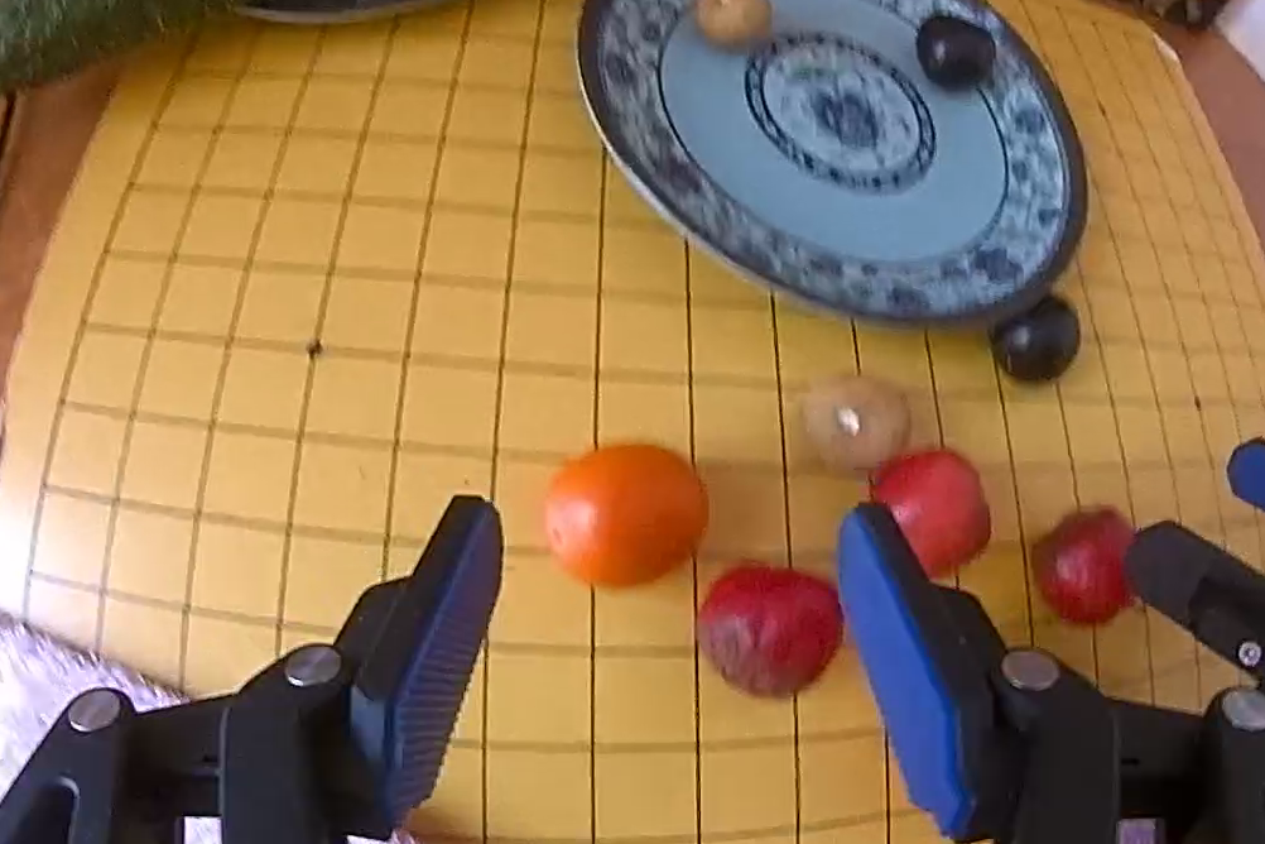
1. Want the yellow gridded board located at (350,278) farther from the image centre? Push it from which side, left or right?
Right
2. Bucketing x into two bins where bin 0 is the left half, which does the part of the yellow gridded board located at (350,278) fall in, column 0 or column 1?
Column 0
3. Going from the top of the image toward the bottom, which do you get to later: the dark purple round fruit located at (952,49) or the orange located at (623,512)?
The orange
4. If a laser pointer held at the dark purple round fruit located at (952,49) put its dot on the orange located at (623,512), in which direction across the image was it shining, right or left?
Left
